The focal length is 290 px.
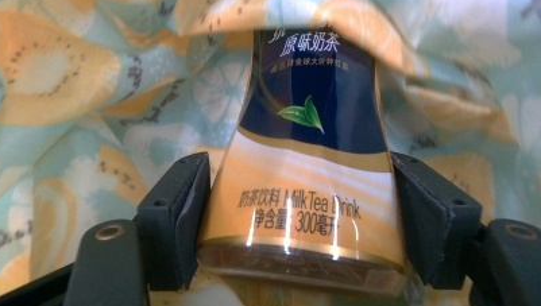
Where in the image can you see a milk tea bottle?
(305, 188)

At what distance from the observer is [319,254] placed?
0.062 m

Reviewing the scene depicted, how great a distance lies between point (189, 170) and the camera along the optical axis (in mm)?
84

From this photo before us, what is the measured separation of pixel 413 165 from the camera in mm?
88

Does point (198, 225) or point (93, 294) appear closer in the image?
point (93, 294)

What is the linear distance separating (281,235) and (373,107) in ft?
0.153

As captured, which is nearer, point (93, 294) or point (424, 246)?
point (93, 294)

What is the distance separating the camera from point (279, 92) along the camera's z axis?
0.258ft

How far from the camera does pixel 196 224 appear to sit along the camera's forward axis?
0.078m

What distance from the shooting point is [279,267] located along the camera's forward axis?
0.072 metres

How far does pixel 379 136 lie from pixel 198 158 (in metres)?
0.054

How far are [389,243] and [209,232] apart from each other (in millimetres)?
43

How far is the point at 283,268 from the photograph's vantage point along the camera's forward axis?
0.238 feet

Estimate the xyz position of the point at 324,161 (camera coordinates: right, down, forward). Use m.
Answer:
(0.013, 0.002, 0.070)

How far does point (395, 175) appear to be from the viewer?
0.282 ft

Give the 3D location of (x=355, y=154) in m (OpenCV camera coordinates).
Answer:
(0.021, 0.000, 0.073)

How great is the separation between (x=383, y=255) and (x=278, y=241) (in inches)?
0.99

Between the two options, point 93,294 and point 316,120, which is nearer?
point 93,294
